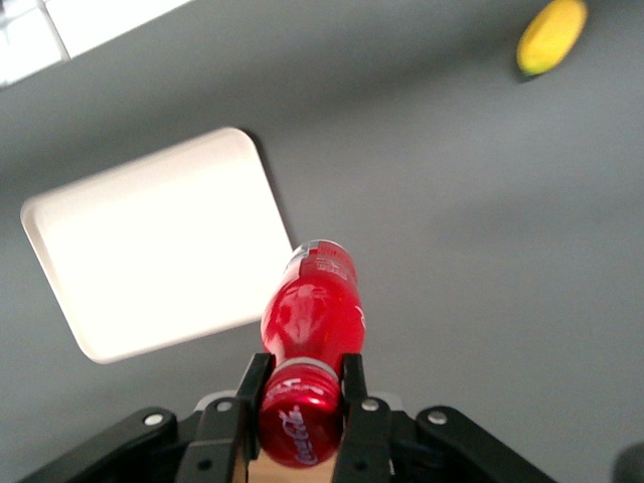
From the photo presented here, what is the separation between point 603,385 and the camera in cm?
54.1

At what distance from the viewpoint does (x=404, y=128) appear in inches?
19.46

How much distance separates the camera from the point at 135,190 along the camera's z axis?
1.768 ft

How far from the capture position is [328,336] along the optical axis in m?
0.148

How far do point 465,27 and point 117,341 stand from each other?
0.651 metres

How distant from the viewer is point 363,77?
48.6 cm

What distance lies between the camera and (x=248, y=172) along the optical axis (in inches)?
20.51

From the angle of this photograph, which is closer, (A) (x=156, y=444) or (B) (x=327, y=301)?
(A) (x=156, y=444)

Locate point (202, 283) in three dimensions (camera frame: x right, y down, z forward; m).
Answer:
(-0.178, 0.059, 0.559)

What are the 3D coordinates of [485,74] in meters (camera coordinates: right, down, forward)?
(0.195, -0.206, 0.473)

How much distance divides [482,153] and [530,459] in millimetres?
458

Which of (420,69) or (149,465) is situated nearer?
(149,465)

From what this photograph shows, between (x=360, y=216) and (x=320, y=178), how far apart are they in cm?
7.4

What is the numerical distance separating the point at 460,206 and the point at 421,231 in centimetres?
6.0

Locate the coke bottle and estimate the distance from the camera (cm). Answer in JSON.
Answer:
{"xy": [308, 332], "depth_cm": 14.8}

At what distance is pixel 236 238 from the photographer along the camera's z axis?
541 mm

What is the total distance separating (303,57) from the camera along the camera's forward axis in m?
0.487

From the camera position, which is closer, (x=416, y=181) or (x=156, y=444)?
(x=156, y=444)
